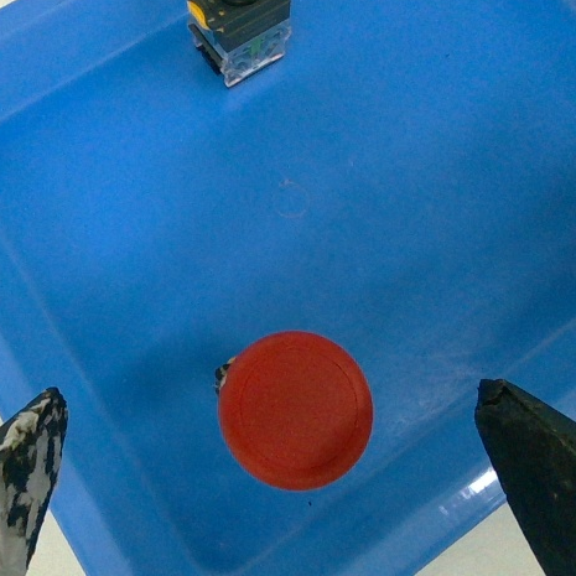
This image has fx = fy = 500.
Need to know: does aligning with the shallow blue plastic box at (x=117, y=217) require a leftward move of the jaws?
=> Yes
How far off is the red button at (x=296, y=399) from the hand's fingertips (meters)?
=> The distance separating the red button at (x=296, y=399) from the fingertips is 0.019 meters.
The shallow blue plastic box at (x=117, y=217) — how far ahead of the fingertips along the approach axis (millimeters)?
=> Along the gripper's pointing direction, the shallow blue plastic box at (x=117, y=217) lies ahead of the fingertips by 124 millimeters.
